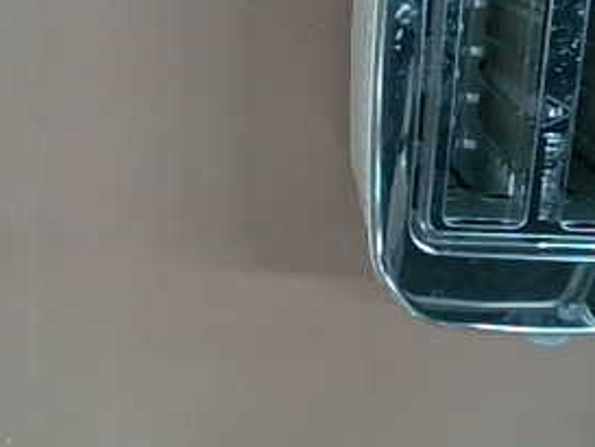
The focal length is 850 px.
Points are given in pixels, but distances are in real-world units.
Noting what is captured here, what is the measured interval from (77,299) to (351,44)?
0.26 meters

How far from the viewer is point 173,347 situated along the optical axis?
60.6 cm

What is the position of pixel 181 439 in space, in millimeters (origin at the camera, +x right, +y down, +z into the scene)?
(-87, 159, 632)

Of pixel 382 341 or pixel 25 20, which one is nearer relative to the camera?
pixel 25 20

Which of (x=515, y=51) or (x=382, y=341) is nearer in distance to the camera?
(x=515, y=51)

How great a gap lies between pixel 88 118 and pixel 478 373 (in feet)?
1.07

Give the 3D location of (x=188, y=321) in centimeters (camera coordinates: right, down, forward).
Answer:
(-7.8, 6.9, 59.9)

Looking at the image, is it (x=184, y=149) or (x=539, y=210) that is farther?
(x=184, y=149)

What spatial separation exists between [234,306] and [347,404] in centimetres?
11.2

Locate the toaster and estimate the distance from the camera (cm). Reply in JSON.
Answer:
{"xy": [561, 40], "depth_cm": 35.2}

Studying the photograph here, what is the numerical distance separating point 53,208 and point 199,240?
0.10 m

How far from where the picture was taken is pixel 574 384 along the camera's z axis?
24.27 inches

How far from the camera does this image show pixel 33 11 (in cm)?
52.3

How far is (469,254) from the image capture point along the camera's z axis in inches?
15.16

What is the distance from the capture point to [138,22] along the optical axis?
527mm

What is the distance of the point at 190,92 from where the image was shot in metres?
0.54

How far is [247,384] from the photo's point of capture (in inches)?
24.28

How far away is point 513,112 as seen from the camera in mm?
403
